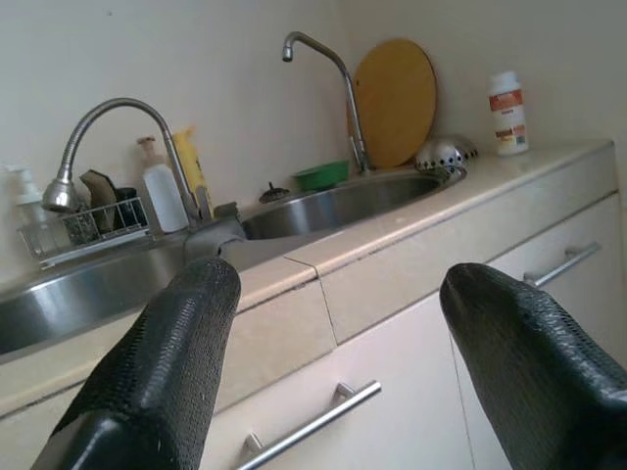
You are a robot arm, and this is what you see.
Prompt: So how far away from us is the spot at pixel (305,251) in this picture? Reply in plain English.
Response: Depth: 0.434 meters.

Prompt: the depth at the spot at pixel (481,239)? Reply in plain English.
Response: Roughly 0.480 meters from the viewpoint.

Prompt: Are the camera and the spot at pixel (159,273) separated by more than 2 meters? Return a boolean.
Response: False

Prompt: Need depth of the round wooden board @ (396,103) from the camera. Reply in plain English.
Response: I'd say 0.908 meters.

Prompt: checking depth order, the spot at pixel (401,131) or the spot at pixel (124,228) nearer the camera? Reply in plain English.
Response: The spot at pixel (124,228) is closest.

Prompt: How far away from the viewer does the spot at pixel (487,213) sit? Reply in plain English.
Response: That's 0.481 meters.

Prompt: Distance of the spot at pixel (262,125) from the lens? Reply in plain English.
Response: That's 0.940 meters.

